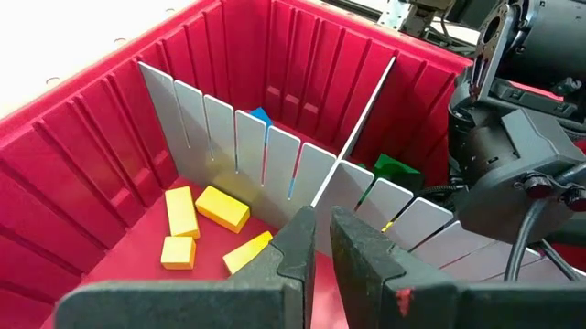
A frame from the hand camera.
Q1. Which is farther out, the surface at (122, 100) or the yellow blocks located at (220, 207)?
A1. It's the yellow blocks located at (220, 207).

Q2. Find the difference in distance from the camera, the surface at (189, 139) versus the surface at (279, 270). Round it.
A2. 24 centimetres more distance.

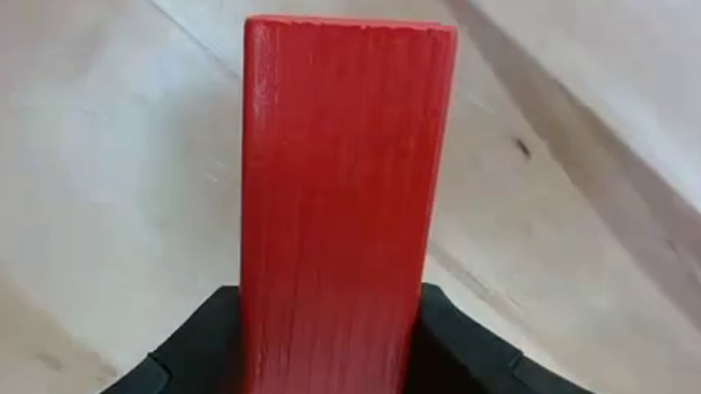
Q3. Which is farther out, the surface at (164, 237) or the red block located at (333, 256)?
A3. It's the surface at (164, 237).

Q4. Find the difference in distance from the camera, the surface at (206, 164) versus the surface at (426, 318). Round it.
A4. 5 centimetres more distance.

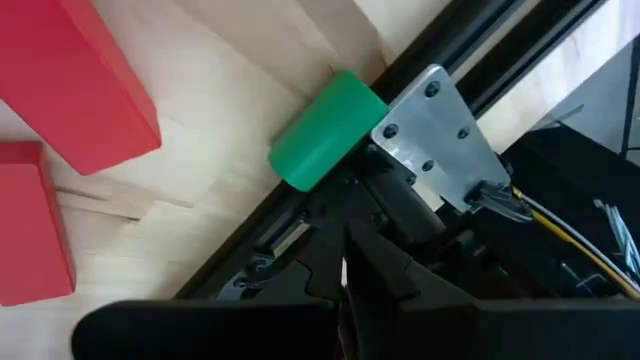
Q5. Which is farther out, the black frame rail located at (508, 62) or the green block located at (325, 130)?
A5. It's the black frame rail.

